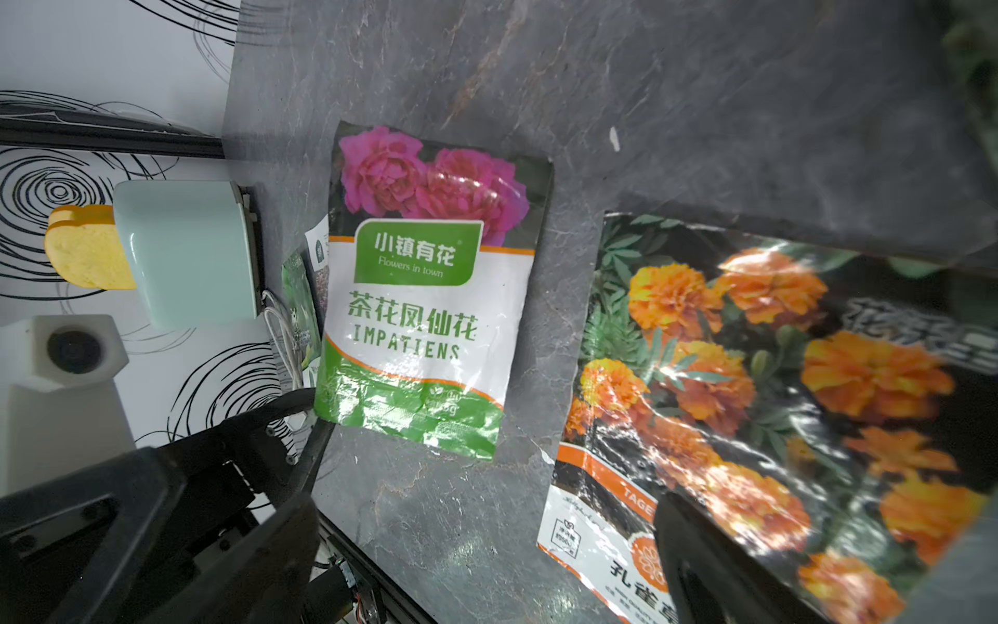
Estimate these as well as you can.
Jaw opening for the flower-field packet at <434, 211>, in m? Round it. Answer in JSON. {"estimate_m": 0.10}
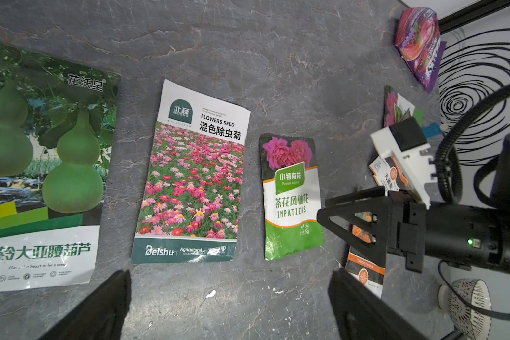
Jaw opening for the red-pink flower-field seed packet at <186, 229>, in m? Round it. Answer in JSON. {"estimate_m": 0.11}
